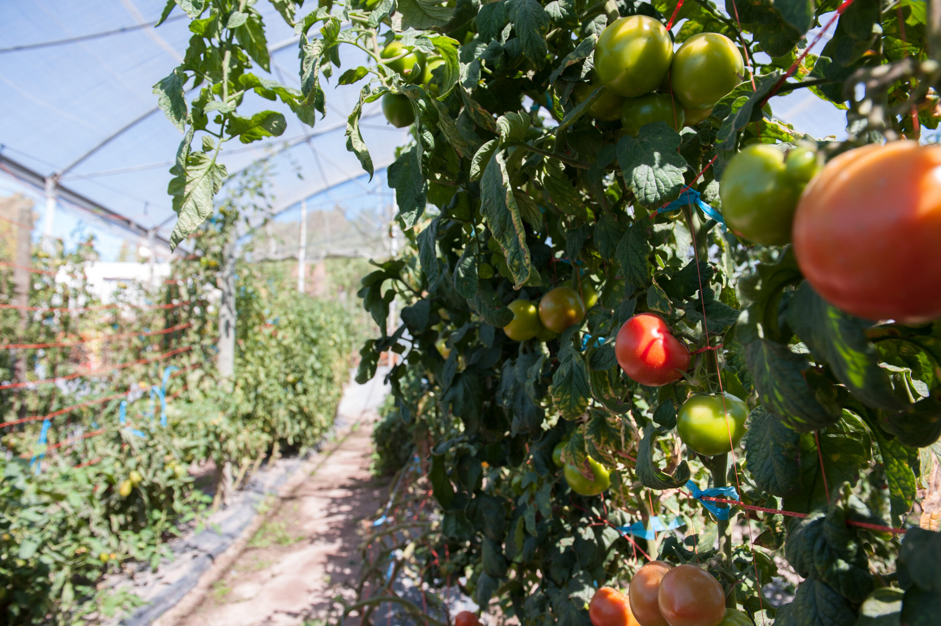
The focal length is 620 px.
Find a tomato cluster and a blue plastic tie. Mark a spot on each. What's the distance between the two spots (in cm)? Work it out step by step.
Tomato cluster: at (659, 71), depth ≈ 63.3 cm
Blue plastic tie: at (694, 200), depth ≈ 66.8 cm
Difference across the image ≈ 13.3 cm
Depth difference = 66.8 - 63.3 = 3.5 cm
Total distance = sqrt(difference across the image^2 + depth difference^2) = sqrt(13.3^2 + 3.5^2) = 13.8 cm
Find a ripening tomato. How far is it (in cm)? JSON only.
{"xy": [762, 194], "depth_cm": 38.5}
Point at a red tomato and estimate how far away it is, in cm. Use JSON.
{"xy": [650, 351], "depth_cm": 61.6}
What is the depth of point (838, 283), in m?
0.324
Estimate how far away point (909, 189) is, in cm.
31.3
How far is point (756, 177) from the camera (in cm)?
38.7
